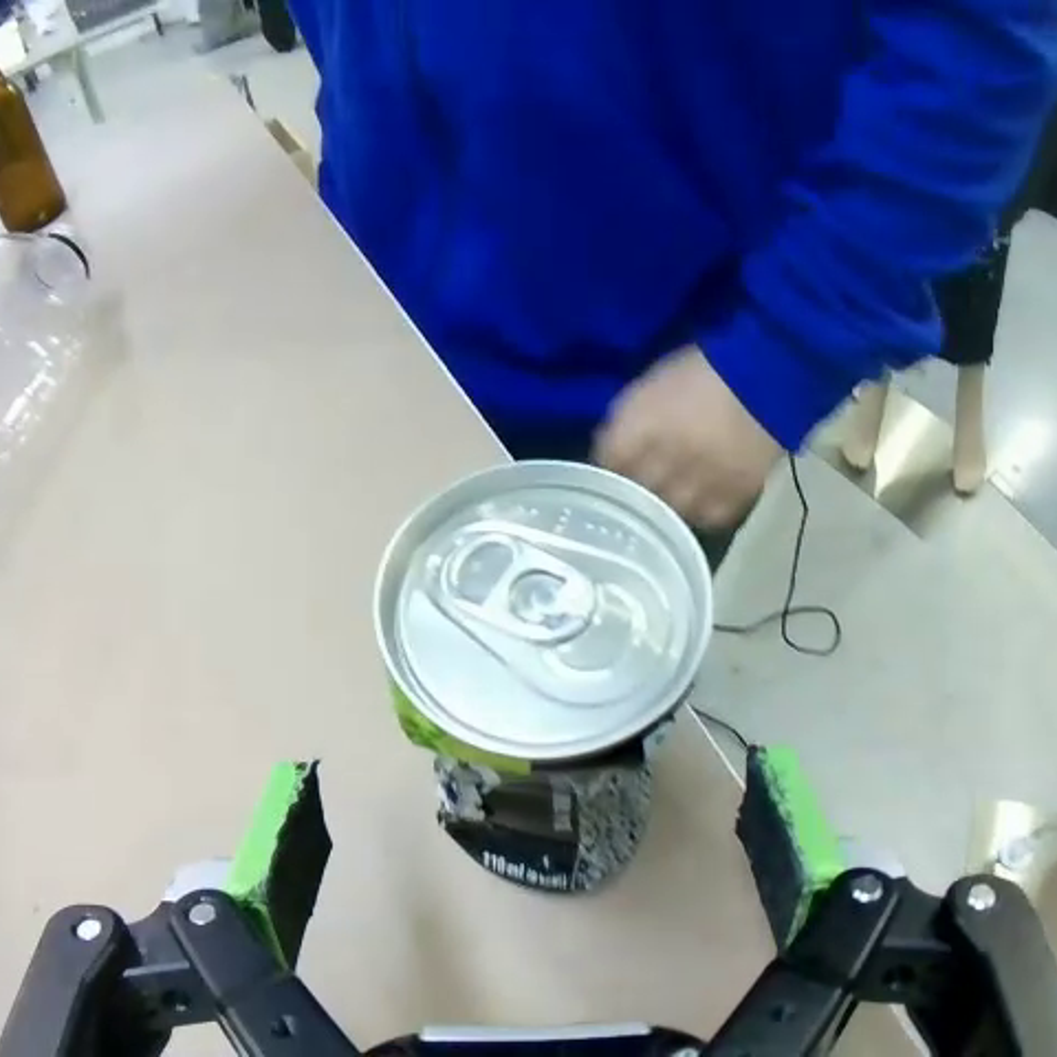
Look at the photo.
The can at (x=545, y=593): how wide (centimeters)? No need to be exact. Approximately 5 centimeters
Give the depth of the can at (x=545, y=593) relative to the camera. (Unit: centimeters) No need to be exact. Approximately 12 centimeters
